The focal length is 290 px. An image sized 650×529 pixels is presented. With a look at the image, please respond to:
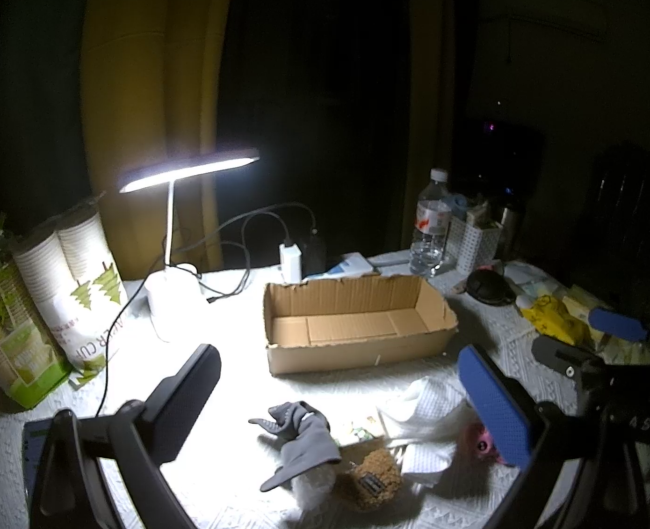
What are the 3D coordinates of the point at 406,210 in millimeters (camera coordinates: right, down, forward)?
(332, -220, 1126)

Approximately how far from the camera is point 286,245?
1.615ft

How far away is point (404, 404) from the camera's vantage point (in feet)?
0.871

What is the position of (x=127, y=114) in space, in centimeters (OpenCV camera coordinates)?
(-34.4, -25.7, 35.9)

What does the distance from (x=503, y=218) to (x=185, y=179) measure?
2.372 feet

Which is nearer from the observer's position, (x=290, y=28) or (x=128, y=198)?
(x=128, y=198)

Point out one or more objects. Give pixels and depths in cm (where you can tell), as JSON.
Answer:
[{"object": "grey glove", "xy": [300, 437], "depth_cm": 23.7}, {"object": "white cloth", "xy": [426, 406], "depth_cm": 24.7}, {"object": "empty cardboard box", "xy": [358, 324], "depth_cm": 44.9}, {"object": "lit desk lamp", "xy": [171, 226]}, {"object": "brown plush", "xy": [372, 477], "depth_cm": 21.5}, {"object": "pink plush", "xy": [478, 439], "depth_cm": 24.4}]

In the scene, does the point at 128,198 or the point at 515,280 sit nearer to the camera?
the point at 128,198

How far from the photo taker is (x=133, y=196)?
44.1cm

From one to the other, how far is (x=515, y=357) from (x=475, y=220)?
0.294 metres

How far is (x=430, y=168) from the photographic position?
1.038 meters

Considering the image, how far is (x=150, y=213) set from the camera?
0.483 metres

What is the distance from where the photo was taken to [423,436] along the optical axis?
240 millimetres

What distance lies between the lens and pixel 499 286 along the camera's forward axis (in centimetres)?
48.6

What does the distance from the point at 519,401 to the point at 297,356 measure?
0.951 ft

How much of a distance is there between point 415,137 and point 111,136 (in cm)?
97.2

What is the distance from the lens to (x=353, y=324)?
0.448 meters

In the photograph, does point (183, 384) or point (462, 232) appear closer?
point (183, 384)
